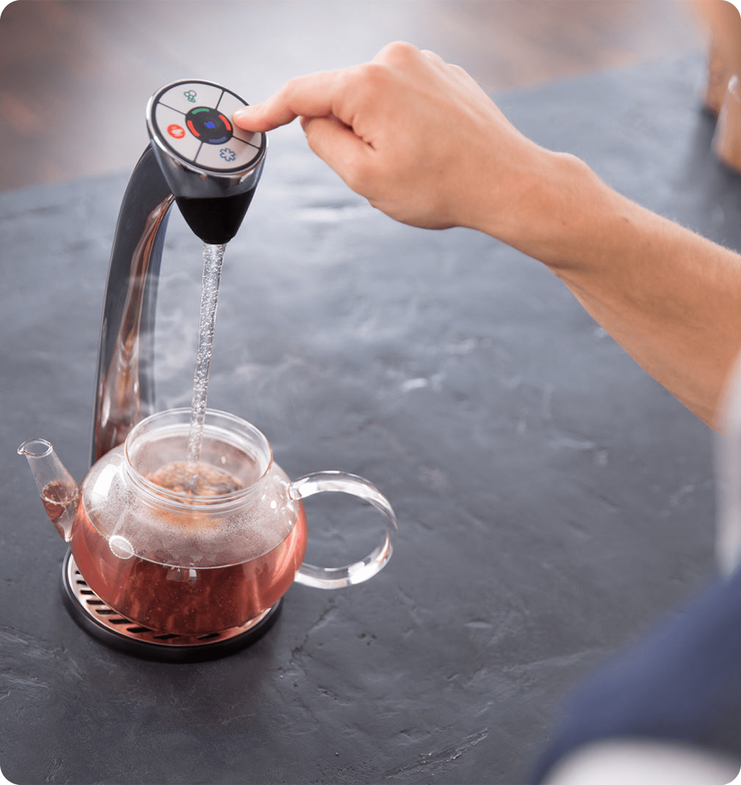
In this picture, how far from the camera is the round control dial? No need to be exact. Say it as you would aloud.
thirty inches

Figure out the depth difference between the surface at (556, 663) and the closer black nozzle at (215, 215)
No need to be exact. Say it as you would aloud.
six inches

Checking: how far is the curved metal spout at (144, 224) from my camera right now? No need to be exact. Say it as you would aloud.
thirty-three inches

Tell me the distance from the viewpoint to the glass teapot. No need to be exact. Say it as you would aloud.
thirty-two inches

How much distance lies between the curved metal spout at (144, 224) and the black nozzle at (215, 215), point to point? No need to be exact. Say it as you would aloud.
four inches

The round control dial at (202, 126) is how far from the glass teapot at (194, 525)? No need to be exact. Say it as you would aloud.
nine inches

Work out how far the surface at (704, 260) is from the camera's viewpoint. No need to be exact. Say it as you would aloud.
thirty-six inches

